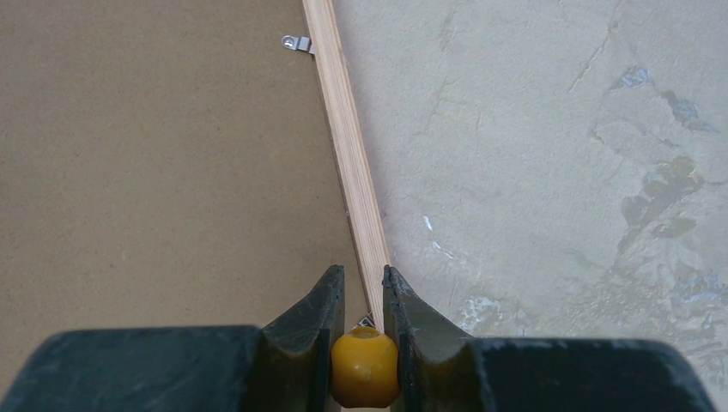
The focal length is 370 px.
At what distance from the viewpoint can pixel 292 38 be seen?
20.9 centimetres

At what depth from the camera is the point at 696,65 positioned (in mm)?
234

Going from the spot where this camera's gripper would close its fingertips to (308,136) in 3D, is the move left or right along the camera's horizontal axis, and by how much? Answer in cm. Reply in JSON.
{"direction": "left", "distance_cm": 3.3}

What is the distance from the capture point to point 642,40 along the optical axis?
23.2cm

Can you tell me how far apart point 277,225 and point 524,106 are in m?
0.162

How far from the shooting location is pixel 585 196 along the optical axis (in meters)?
0.225

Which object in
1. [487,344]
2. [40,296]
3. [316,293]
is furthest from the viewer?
[40,296]

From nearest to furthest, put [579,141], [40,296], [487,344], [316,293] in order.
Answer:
[487,344]
[316,293]
[40,296]
[579,141]

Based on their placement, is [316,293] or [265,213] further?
[265,213]

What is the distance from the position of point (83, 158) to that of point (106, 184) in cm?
1.9

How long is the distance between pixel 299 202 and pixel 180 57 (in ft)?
0.343

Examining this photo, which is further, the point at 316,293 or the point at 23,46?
the point at 23,46

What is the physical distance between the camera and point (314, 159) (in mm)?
206

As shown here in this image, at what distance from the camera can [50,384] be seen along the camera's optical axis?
31mm

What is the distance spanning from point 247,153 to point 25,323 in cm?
14.4

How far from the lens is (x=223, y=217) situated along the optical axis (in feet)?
0.658

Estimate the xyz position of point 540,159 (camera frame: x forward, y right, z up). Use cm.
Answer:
(22.4, 10.2, 3.1)

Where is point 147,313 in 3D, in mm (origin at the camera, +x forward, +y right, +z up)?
(195, -118, -54)

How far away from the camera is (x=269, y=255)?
0.660 ft

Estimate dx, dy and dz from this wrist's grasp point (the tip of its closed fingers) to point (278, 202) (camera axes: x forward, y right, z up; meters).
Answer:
(0.055, -0.048, 0.031)

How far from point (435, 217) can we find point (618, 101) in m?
0.137

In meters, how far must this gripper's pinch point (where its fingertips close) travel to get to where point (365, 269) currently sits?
0.050

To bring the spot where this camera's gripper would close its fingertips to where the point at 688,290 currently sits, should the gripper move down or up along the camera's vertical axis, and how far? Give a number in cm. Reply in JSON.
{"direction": "down", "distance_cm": 2.3}

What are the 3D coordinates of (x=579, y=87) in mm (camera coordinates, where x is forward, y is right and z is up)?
(228, 129, 76)

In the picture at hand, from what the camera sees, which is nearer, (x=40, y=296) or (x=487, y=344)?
(x=487, y=344)

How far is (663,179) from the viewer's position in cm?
22.9

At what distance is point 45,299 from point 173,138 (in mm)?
106
